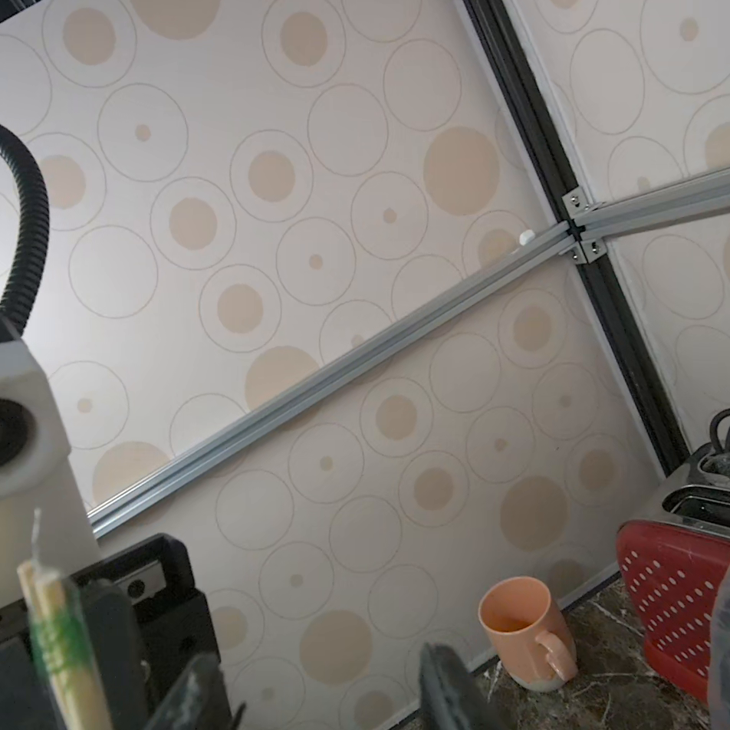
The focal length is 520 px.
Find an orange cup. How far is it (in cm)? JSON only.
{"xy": [521, 600], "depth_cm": 64.5}
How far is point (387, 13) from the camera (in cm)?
63.9
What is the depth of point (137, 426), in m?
0.652
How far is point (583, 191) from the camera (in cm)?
66.2
